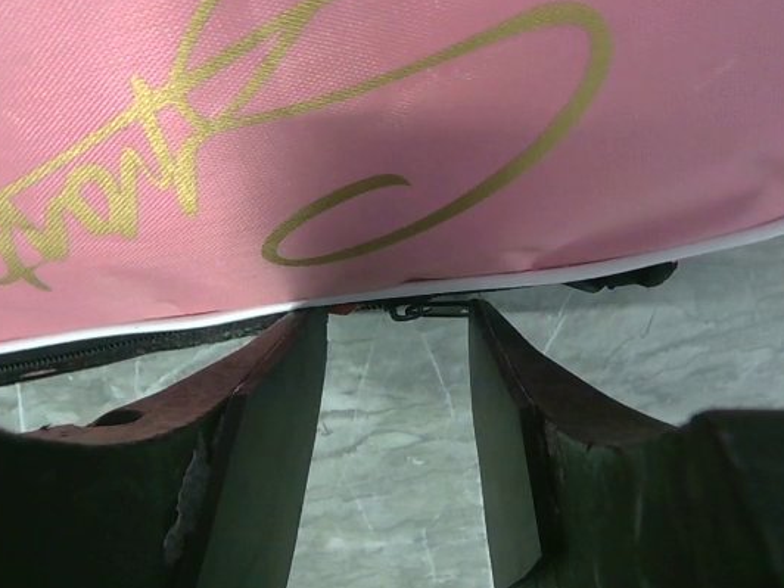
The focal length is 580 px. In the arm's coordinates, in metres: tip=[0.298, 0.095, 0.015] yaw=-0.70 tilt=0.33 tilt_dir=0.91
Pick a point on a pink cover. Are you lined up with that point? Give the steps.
Pink cover: pixel (215, 100)
Spot straight below the gripper: (395, 306)
Gap right in the picture ≈ -0.024 m
Gap up in the picture ≈ 0.066 m
Picture right, in the arm's axes = (cos(yaw), sin(yaw)) = (cos(-0.70), sin(-0.70)) = (0.765, -0.644)
Picture up, in the arm's axes = (-sin(yaw), cos(yaw)) = (0.644, 0.765)
Move = gap right × picture right + gap up × picture up = -0.024 × (0.765, -0.644) + 0.066 × (0.644, 0.765) = (0.024, 0.066) m
Target = tip + move = (0.298, 0.095) + (0.024, 0.066) = (0.322, 0.161) m
Distance to move = √(0.024² + 0.066²) = 0.070 m
Lined up (within 0.02 m)? 0.070 ≥ 0.02, so no
